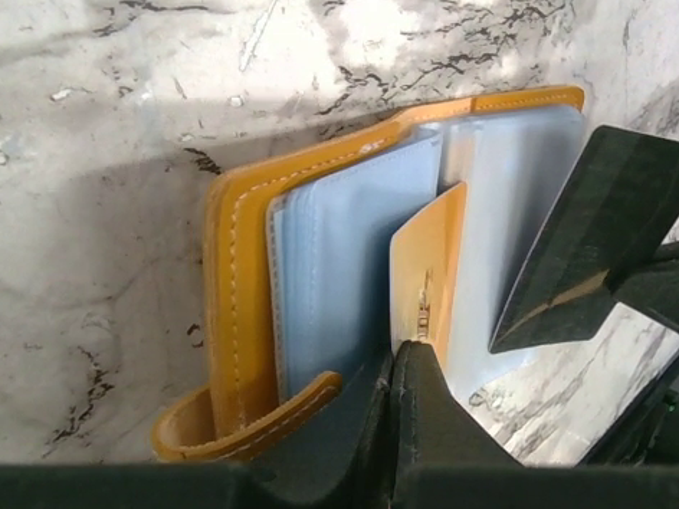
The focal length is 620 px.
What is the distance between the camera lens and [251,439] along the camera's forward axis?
0.374 feet

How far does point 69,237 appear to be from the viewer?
0.11 m

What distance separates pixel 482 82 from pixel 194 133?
0.09 meters

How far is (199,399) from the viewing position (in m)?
0.13

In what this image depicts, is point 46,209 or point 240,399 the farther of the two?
point 240,399

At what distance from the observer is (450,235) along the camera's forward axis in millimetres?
160

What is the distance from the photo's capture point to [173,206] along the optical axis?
12.2 centimetres

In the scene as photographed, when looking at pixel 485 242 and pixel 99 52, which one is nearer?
pixel 99 52

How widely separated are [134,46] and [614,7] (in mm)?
176

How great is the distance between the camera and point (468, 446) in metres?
0.08

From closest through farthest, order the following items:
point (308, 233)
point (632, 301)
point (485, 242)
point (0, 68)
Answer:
point (0, 68)
point (308, 233)
point (485, 242)
point (632, 301)

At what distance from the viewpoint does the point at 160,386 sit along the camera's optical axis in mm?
133

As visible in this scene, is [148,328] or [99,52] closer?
[99,52]

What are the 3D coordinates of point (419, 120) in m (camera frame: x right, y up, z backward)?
(0.020, 0.033, -0.155)

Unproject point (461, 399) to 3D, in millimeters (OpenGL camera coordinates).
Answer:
(40, -48, -202)

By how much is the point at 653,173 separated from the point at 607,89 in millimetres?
62

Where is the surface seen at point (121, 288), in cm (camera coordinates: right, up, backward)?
(-3.9, -0.6, -12.0)

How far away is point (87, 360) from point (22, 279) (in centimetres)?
2.0

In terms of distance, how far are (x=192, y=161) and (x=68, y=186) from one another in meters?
0.02

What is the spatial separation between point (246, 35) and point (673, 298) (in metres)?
0.17

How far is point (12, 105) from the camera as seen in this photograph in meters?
0.10

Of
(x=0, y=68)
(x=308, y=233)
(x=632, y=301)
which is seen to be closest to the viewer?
(x=0, y=68)

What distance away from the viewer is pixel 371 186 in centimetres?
13.6
